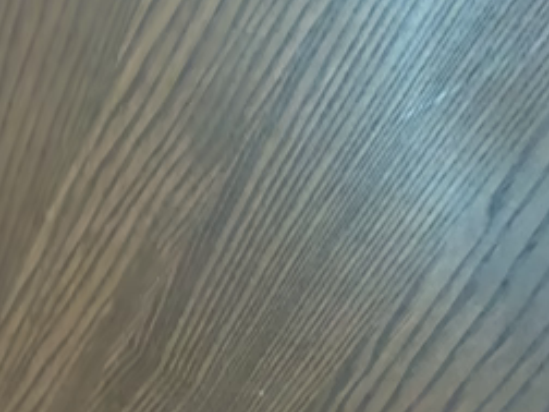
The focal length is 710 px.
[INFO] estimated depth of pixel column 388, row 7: 0.27 m.
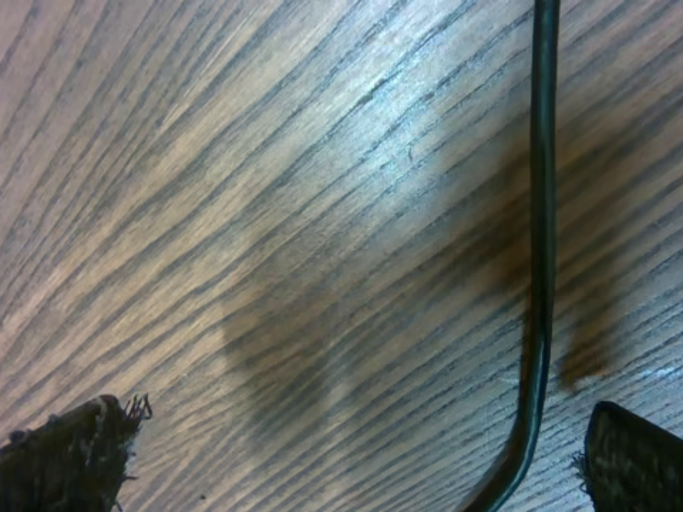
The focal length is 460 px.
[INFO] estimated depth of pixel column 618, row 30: 0.09 m.
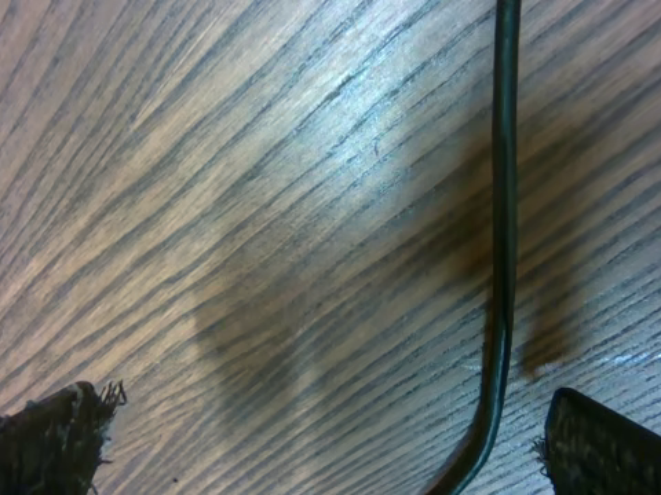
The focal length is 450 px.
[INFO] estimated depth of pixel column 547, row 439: 0.10 m.
